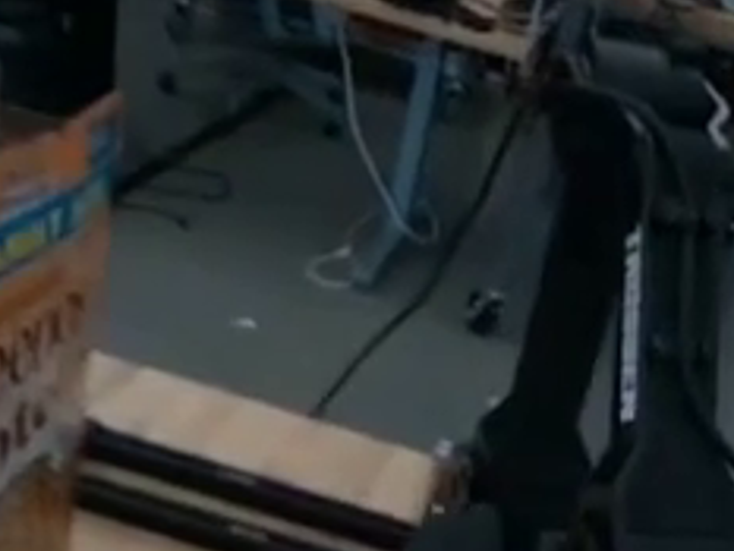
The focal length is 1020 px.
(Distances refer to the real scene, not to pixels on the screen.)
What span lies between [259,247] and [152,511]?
7.641 feet

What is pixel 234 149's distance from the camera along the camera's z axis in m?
3.677

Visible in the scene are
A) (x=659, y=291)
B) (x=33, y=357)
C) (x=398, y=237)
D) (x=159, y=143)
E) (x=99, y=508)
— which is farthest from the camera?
(x=159, y=143)

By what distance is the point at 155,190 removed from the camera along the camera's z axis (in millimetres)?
3294

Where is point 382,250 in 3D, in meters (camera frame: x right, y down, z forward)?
(0.056, -0.069, 3.026)

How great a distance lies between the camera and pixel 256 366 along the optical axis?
253.1 cm

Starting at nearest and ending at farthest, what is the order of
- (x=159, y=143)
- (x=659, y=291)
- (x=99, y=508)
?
(x=659, y=291), (x=99, y=508), (x=159, y=143)

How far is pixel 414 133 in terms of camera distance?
3.046 m

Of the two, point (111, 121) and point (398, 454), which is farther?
point (398, 454)

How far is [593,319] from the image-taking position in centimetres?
59.5

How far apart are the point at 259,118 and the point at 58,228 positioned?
3491 mm

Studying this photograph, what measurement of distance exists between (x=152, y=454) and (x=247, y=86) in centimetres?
349.6

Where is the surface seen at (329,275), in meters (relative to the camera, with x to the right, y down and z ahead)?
(-0.096, 0.005, 3.007)

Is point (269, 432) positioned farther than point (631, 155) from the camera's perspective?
Yes

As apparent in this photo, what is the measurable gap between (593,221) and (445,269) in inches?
101.25

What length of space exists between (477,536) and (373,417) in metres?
2.356

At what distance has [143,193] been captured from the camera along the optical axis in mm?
3260

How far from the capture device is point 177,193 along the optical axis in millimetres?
3301

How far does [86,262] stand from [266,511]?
284mm

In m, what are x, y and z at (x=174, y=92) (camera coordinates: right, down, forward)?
(-0.670, -0.653, 4.013)

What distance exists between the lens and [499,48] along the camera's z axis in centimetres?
256.9

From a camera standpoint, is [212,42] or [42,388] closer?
[42,388]

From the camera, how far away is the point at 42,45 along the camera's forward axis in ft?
9.743
